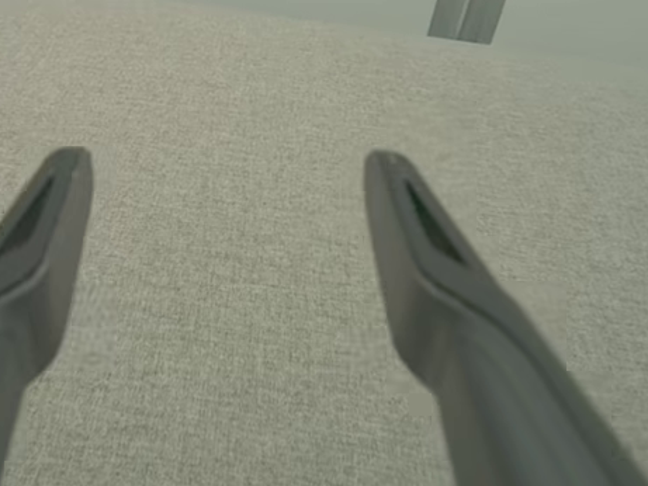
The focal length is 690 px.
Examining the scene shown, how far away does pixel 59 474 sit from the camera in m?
0.202

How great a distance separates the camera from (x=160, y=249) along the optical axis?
0.885 feet

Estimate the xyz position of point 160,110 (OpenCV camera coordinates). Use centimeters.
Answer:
(-8.3, -6.9, 34.5)

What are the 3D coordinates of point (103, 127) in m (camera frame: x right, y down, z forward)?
(-0.108, -0.057, 0.325)

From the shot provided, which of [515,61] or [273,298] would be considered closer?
[273,298]

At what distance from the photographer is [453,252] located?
8.8 cm

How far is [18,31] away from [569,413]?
423 mm

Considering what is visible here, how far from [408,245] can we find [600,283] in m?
0.236

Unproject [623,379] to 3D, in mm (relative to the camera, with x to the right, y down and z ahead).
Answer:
(104, 46, 266)

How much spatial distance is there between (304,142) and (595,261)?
0.137 meters

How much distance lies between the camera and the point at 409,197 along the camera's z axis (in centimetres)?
9.4

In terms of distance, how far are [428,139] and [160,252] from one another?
6.29 inches

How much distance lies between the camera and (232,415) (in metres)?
0.226

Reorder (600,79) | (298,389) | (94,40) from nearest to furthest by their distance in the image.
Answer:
1. (298,389)
2. (94,40)
3. (600,79)

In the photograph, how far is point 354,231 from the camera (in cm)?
29.7

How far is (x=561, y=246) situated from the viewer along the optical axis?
313 millimetres

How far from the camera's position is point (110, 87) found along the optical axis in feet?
1.161

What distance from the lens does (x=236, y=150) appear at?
327 millimetres

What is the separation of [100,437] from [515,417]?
170 mm

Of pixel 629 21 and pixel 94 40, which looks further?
pixel 629 21

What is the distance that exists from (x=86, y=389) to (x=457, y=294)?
17.2 centimetres

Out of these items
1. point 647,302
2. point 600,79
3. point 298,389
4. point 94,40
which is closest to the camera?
point 298,389

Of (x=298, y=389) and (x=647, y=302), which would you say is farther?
(x=647, y=302)
